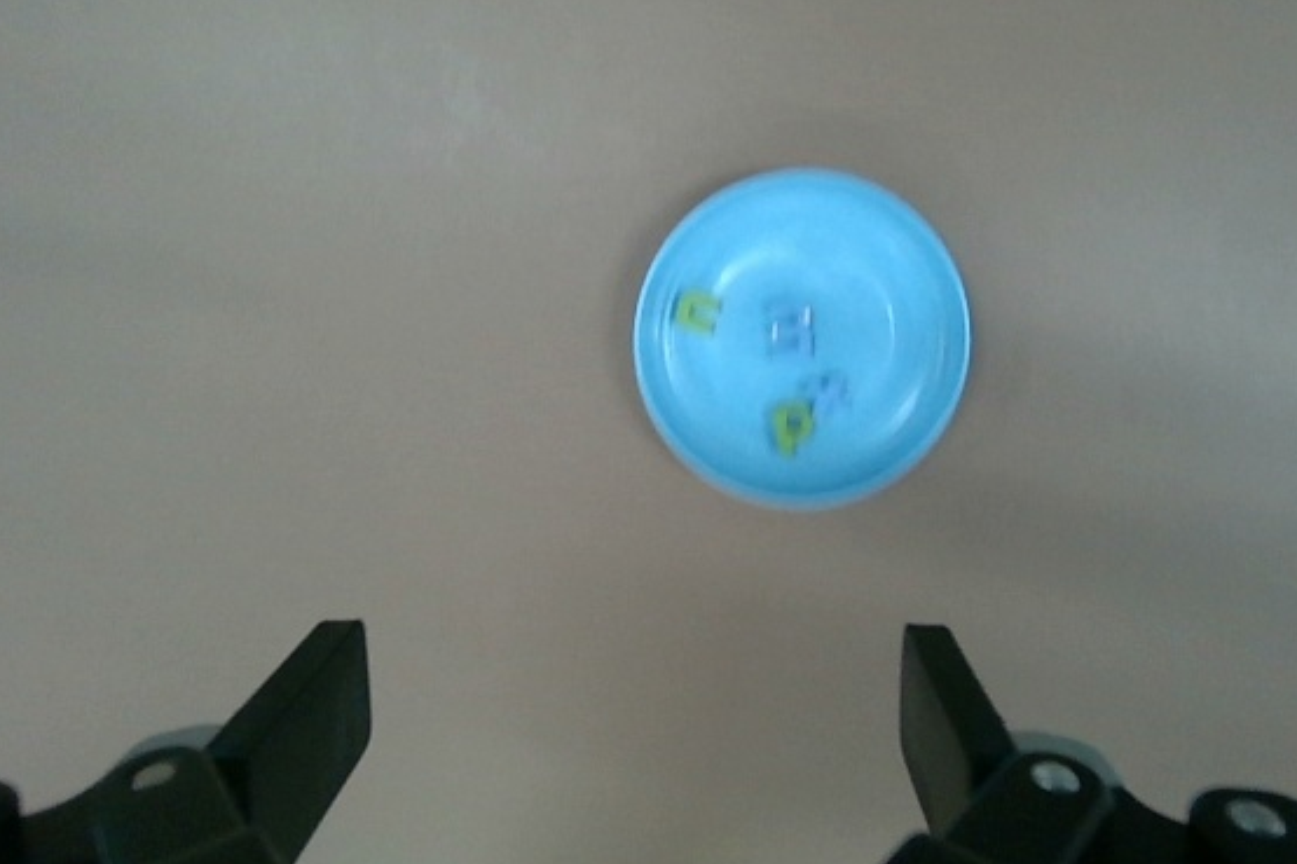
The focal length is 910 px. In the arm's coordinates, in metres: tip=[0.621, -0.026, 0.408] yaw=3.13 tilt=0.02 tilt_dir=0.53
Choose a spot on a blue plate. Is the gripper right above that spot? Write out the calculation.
Blue plate: pixel (804, 340)
Where the gripper would land: (685, 371)
Gap right in the image ≈ 0.073 m
Gap up in the image ≈ 0.017 m
Image right, in the arm's axes = (cos(yaw), sin(yaw)) = (cos(3.13), sin(3.13)) = (-1.000, 0.012)
Image up, in the arm's axes = (-sin(yaw), cos(yaw)) = (-0.012, -1.000)
Move = gap right · image right + gap up · image up = 0.073 · (-1.000, 0.012) + 0.017 · (-0.012, -1.000) = (-0.073, -0.016) m
New position = tip + move = (0.621, -0.026) + (-0.073, -0.016) = (0.548, -0.042) m
Length of the move = √((-0.073)² + (-0.016)²) = 0.075 m
Lined up (within 0.02 m)? 0.075 ≥ 0.02, so no
